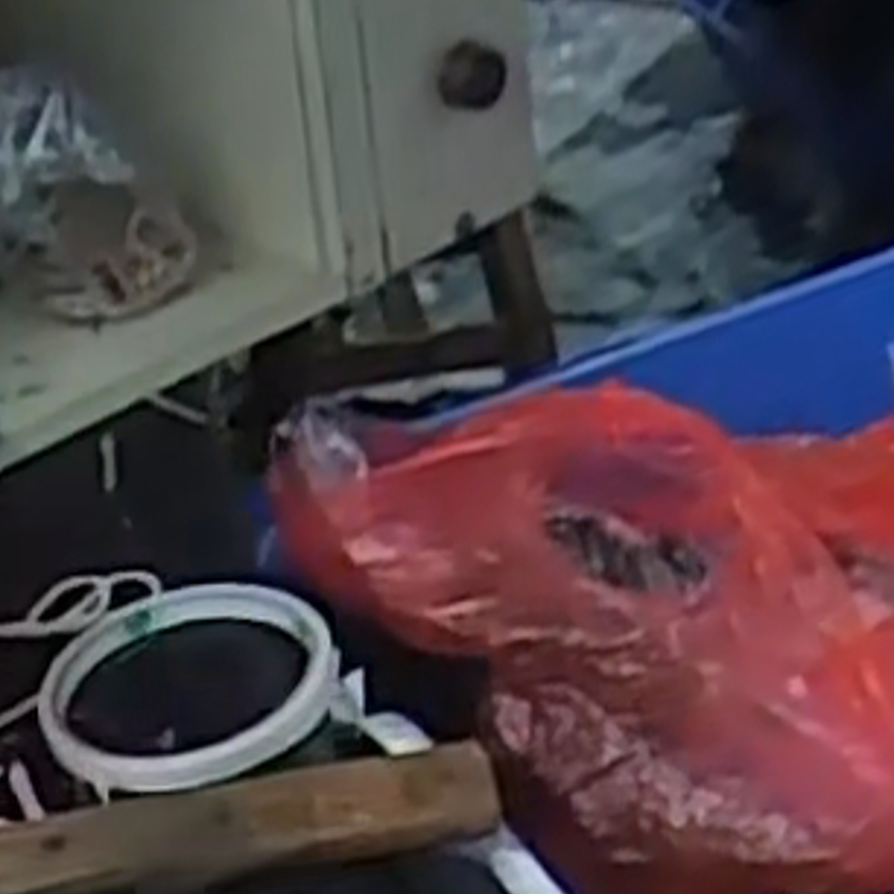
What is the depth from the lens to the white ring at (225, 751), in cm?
57.4
